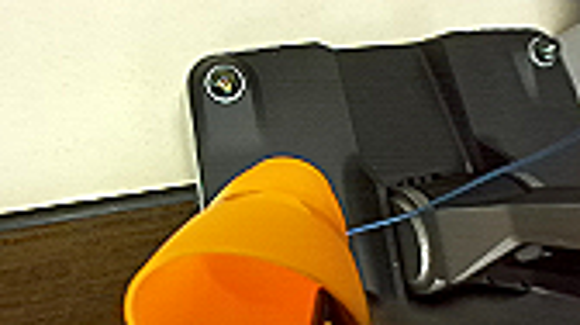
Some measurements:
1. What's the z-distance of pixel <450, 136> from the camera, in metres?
0.507
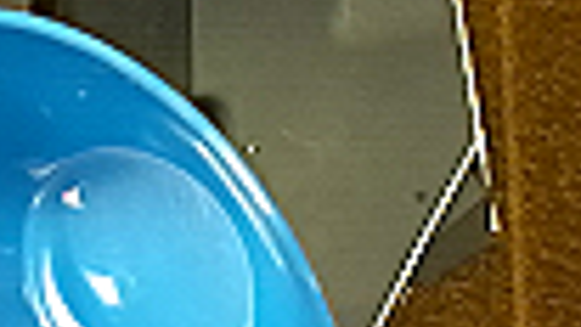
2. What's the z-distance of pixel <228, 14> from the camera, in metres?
0.463
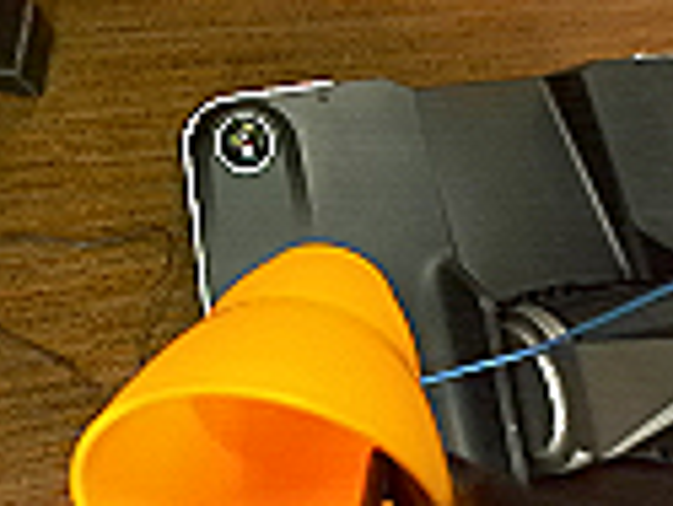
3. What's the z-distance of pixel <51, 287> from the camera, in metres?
0.670
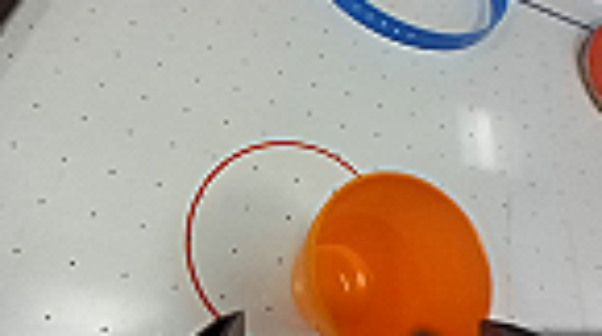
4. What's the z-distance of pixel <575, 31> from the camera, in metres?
0.376
